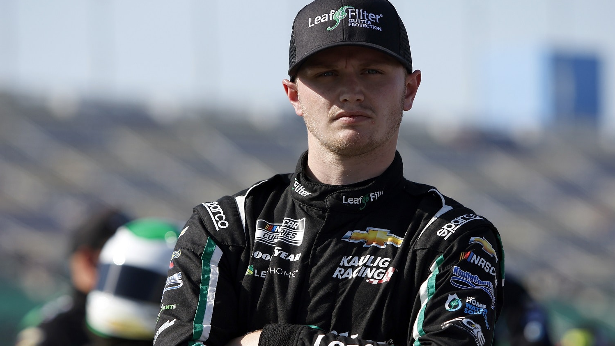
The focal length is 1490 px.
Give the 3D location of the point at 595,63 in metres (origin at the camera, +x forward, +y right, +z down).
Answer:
(70.55, 13.70, -5.23)

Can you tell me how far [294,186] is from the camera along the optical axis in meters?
4.53

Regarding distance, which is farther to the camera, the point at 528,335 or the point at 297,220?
the point at 528,335

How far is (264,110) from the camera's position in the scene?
166ft

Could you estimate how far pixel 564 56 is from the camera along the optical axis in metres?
68.9

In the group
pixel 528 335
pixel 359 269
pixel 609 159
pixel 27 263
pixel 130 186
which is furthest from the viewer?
pixel 609 159

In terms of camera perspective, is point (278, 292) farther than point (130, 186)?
No

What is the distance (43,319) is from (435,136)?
41614 millimetres

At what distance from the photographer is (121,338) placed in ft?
23.6

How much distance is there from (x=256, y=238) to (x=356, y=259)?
0.34m

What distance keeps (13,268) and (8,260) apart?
971 millimetres

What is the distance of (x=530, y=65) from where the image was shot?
69.4m

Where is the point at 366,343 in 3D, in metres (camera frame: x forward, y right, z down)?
(3.89, 0.15, 0.45)

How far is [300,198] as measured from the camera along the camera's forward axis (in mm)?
4438

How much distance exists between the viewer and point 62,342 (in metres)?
9.45

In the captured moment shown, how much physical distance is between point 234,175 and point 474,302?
38.5 meters

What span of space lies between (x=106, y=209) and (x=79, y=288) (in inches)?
29.3

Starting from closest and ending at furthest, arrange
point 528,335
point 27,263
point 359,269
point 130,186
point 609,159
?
point 359,269
point 528,335
point 27,263
point 130,186
point 609,159

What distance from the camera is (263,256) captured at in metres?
4.29

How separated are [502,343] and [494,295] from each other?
25.5ft

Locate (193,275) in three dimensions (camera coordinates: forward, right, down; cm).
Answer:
(434, -33, 30)

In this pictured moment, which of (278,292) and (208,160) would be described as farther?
(208,160)

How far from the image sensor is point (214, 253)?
4.33 m
